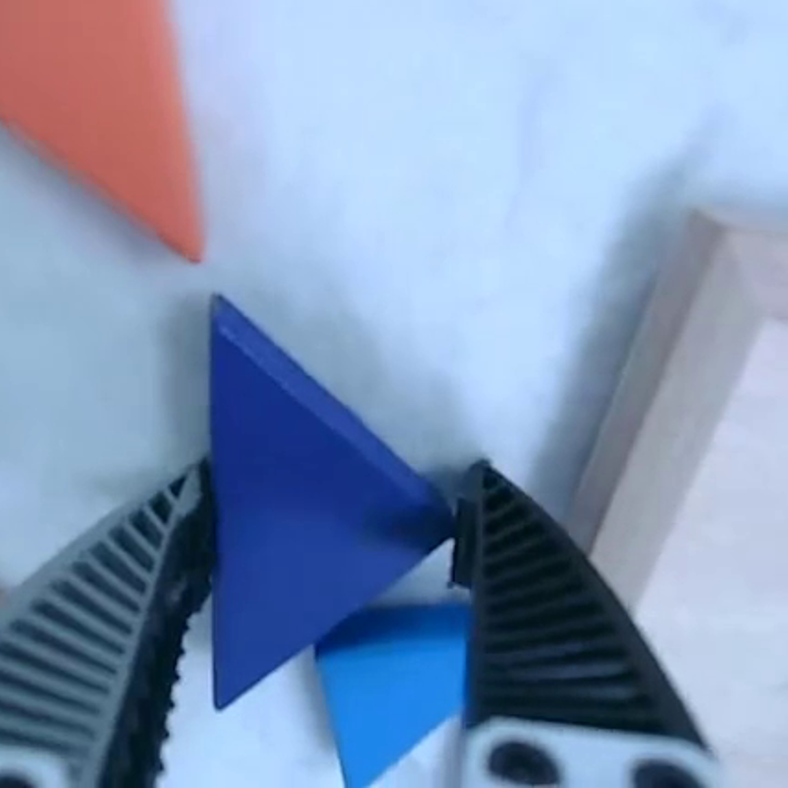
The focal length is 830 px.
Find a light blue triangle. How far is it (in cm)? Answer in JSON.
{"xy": [394, 687], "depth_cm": 12.4}
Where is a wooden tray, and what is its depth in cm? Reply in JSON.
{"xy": [661, 383], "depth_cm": 10.6}
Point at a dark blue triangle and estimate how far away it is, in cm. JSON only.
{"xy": [302, 494], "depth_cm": 10.6}
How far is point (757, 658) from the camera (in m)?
0.130
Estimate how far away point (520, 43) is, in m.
0.093
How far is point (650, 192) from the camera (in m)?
0.100
